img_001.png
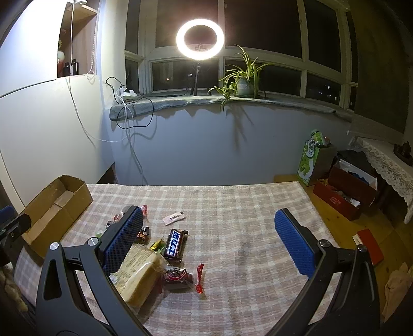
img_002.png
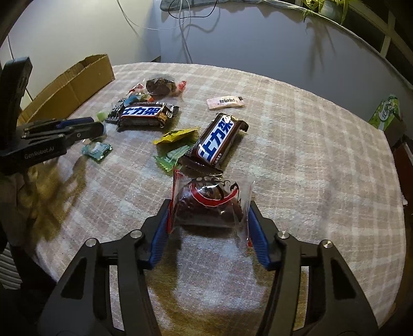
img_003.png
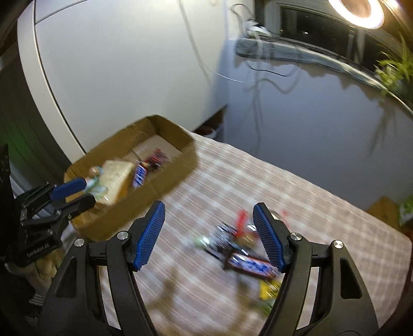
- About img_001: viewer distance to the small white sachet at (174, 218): 0.334 m
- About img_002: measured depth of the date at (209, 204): 0.101 m
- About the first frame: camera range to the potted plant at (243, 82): 0.668 m
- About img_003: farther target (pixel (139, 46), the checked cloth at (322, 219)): pixel (139, 46)
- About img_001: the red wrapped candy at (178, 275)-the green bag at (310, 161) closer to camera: the red wrapped candy
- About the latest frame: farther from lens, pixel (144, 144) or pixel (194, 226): pixel (144, 144)
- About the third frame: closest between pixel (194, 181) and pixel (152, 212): pixel (152, 212)
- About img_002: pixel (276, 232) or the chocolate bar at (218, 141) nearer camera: pixel (276, 232)
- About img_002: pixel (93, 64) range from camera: 0.202 m
